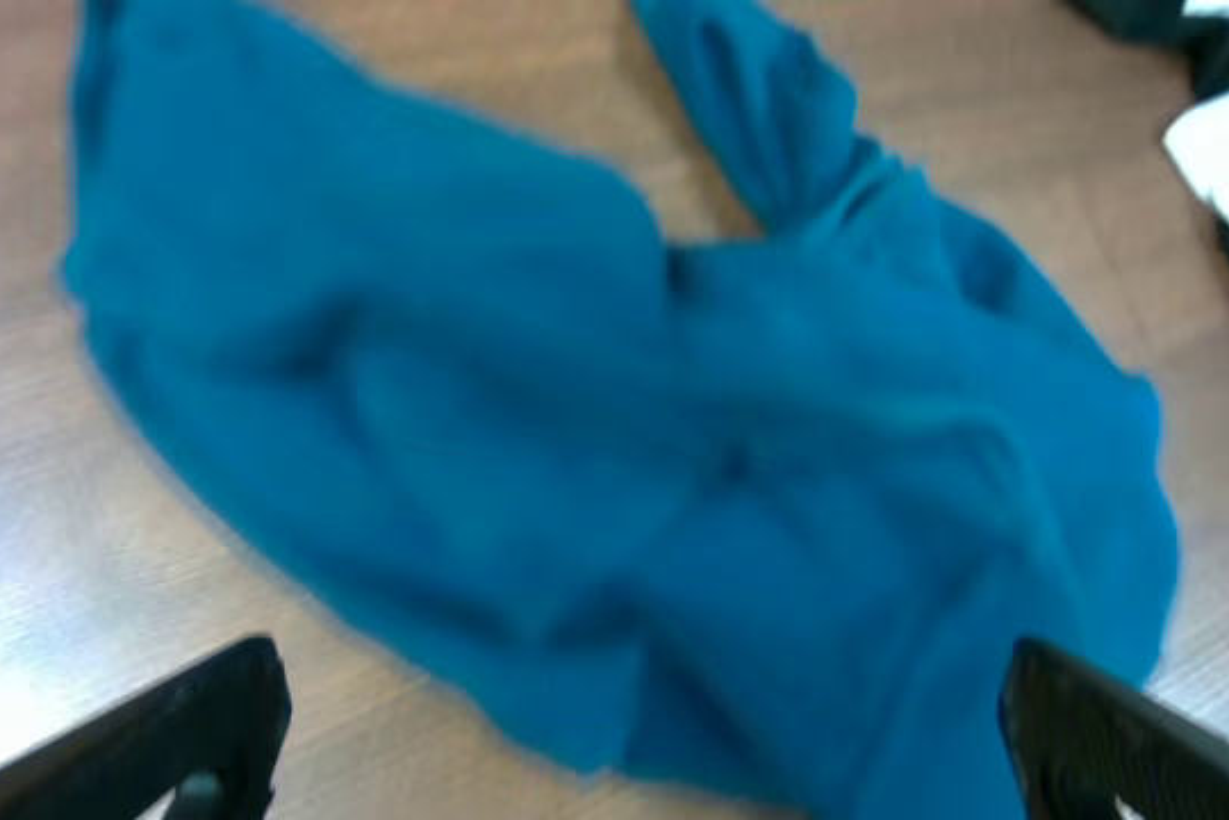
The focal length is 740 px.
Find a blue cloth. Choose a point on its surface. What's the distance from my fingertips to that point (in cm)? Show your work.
Where the fingertips would meet: pixel (642, 672), depth ≈ 9.5 cm
Blue cloth: pixel (702, 486), depth ≈ 23.9 cm
Ahead = object depth − fingertip depth = 23.9 − 9.5 = 14.4 cm
Right of the fingertips ≈ 1.8 cm
Down from the fingertips ≈ -1.0 cm
Total distance = √(ahead² + right² + down²) = √(14.4² + 1.8² + (-1.0)²) = 14.5 cm
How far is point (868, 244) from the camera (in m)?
0.294
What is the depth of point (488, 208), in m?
0.235
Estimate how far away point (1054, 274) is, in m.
0.357
